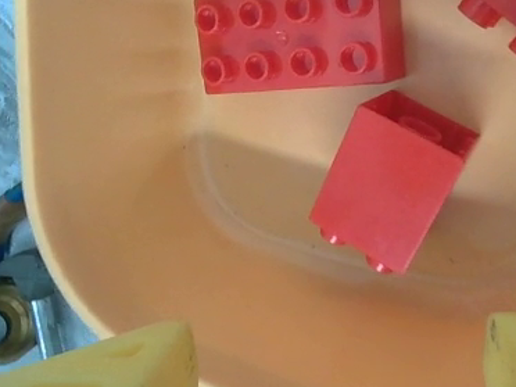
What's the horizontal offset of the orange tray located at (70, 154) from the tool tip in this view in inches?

3.2 to the left

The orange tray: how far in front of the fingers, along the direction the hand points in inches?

3.0

